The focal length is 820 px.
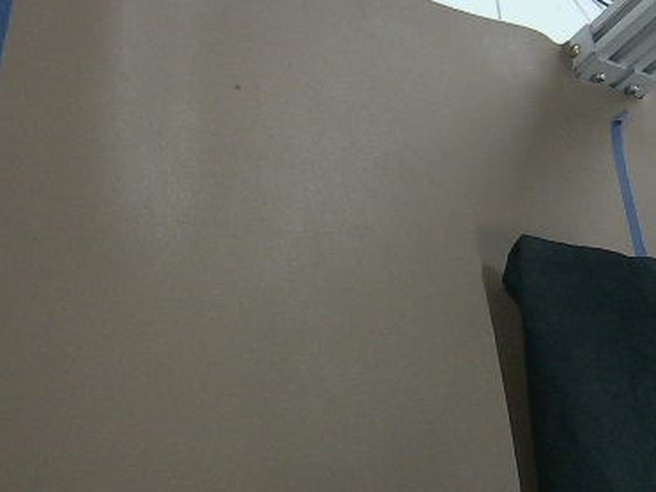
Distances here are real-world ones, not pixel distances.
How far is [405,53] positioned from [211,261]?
20.5cm

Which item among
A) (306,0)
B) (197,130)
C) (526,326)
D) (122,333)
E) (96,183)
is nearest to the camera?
(122,333)

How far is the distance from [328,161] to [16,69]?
160mm

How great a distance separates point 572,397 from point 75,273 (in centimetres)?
25.8

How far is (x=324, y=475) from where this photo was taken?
1.204 feet

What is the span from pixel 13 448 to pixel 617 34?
44.2 cm

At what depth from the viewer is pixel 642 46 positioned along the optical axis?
1.798 feet

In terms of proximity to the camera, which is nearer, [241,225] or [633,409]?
[241,225]

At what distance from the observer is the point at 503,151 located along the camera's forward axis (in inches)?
20.20

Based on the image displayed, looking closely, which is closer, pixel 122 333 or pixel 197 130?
pixel 122 333

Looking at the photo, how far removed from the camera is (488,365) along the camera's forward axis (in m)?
0.434

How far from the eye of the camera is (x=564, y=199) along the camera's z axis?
0.519 metres

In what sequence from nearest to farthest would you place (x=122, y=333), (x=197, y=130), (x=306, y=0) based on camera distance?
1. (x=122, y=333)
2. (x=197, y=130)
3. (x=306, y=0)

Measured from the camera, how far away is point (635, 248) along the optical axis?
0.529 m

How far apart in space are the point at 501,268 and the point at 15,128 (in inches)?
10.46

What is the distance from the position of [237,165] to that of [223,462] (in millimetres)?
149

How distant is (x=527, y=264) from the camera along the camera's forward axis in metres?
0.465

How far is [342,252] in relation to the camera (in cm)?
42.4

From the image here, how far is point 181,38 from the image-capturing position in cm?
44.0

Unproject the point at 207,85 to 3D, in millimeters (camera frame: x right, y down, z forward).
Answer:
(-63, -84, 433)

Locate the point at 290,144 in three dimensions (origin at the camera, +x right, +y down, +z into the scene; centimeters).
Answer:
(-2.0, -5.4, 44.0)

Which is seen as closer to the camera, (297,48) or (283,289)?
(283,289)

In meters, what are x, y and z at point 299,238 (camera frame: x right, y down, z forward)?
(-0.014, -0.004, 0.416)
